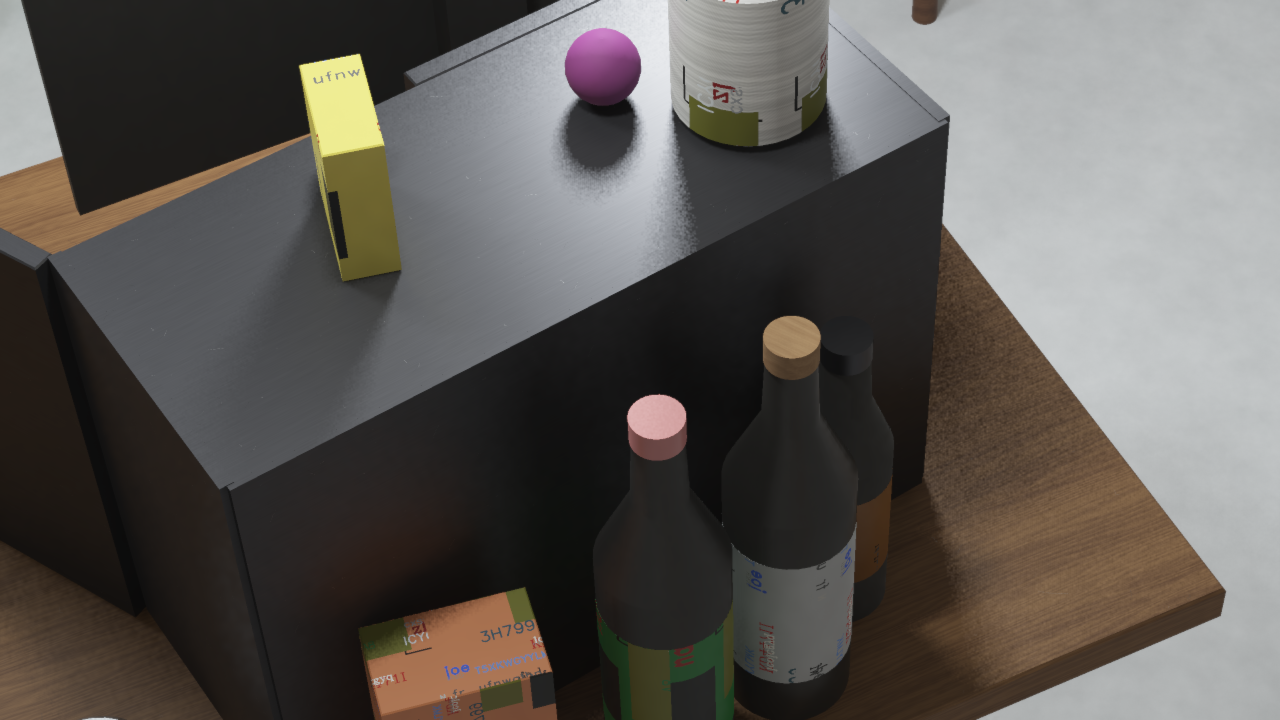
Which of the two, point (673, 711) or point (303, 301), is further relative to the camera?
point (673, 711)

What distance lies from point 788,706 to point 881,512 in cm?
12.8

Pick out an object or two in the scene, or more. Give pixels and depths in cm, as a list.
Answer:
- ball (603, 66): 148.1 cm

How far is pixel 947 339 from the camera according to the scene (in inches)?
71.38

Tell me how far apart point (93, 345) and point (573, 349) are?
0.848 feet

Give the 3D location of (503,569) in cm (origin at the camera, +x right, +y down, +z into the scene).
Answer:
(-7.7, 11.8, 151.9)

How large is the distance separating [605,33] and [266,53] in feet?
1.015

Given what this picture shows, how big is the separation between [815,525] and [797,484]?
0.093 feet

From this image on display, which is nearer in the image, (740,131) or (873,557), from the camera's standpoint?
(740,131)

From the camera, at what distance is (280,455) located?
1351mm

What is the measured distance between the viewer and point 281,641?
1441 millimetres

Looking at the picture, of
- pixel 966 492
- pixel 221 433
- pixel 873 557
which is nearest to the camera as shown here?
pixel 221 433

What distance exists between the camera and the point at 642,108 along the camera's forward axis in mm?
1510

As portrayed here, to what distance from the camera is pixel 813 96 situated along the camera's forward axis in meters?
1.475

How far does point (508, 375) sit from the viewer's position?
140.9cm

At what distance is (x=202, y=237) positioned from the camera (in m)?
1.454

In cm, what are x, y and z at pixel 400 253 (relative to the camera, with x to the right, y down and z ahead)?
(-12.8, -5.7, 144.1)

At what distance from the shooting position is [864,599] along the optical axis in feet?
5.409
